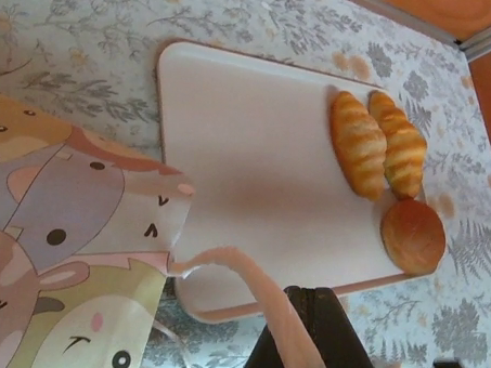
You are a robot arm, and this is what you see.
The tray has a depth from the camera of 441 mm.
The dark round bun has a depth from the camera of 510 mm.
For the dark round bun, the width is 82 mm.
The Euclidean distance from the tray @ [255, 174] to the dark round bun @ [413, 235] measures 210 mm.
